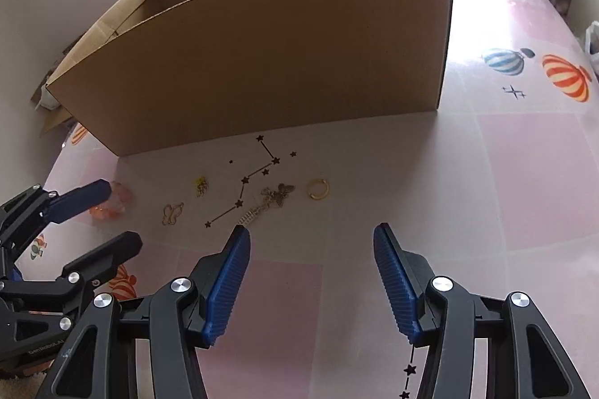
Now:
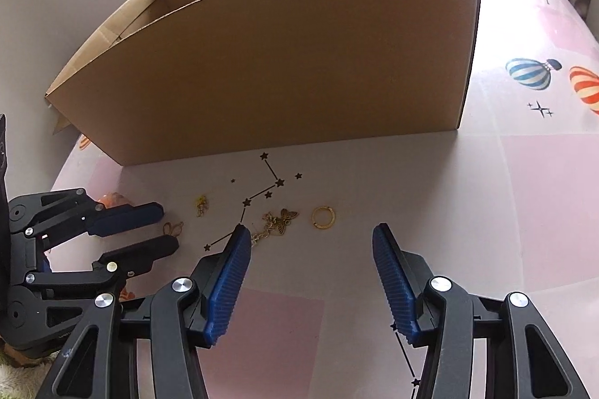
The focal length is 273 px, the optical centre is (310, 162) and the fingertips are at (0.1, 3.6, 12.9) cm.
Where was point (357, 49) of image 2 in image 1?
[342, 38]
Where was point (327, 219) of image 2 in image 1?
[322, 190]
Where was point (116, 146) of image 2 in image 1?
[114, 137]
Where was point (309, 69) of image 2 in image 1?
[301, 55]
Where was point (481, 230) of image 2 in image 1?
[462, 196]
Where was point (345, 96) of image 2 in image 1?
[334, 80]
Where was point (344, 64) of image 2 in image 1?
[332, 51]
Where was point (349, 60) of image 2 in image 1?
[336, 47]
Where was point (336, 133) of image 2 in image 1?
[327, 115]
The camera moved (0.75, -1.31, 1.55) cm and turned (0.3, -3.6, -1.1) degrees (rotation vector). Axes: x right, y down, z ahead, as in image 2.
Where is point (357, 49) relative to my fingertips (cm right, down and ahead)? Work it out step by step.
In image 1: (342, 38)
Lens distortion: too large to triangulate
Estimated depth ≈ 11.0 cm
Right of the camera ≈ 2.0 cm
Down from the camera ≈ -4.9 cm
Offset = (right, down, depth) - fingertips = (2.0, -4.9, 11.0) - (0.1, 3.6, 12.9) = (1.9, -8.5, -1.9) cm
Between the fingers? no
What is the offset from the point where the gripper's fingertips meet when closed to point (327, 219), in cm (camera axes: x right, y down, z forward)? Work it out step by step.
In image 1: (322, 190)
Lens distortion: small
Corrected for the turn = (322, 190) rotated by (-0.3, 3.6, 1.1) degrees = (339, 192)
Disparity in y = 192 - 219 = -27 px
Pixels from centre = 192 - 162 = 30 px
Depth = (focal length × move down - pixels from centre × move ahead) / disparity = (273 × (-1.31) - 30 × 1.55) / (-27) = (-357.63 - 46.5) / (-27) = -404.13 / (-27) = 15.0 cm
Right of the camera = (x - centre x) × depth / focal length = (327 - 310) × 15.0 / 273 = 0.9 cm
Down from the camera = (y - centre y) × depth / focal length = (219 - 162) × 15.0 / 273 = 3.1 cm
Offset = (right, down, depth) - fingertips = (0.9, 3.1, 15.0) - (0.1, 3.6, 12.9) = (0.8, -0.5, 2.1) cm
Between the fingers? no
